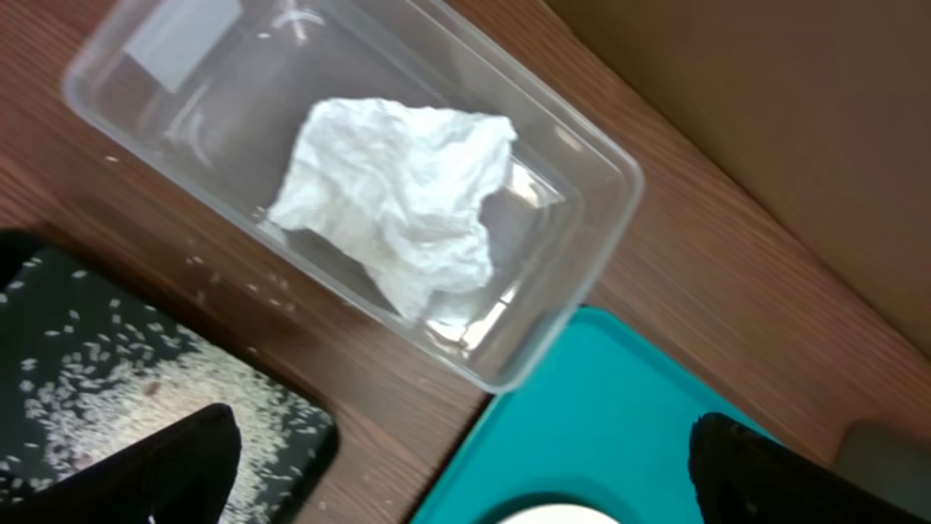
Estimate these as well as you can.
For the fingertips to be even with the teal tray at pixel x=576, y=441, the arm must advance 23 centimeters.
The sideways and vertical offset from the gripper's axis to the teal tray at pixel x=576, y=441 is 10 centimeters right and 25 centimeters down.
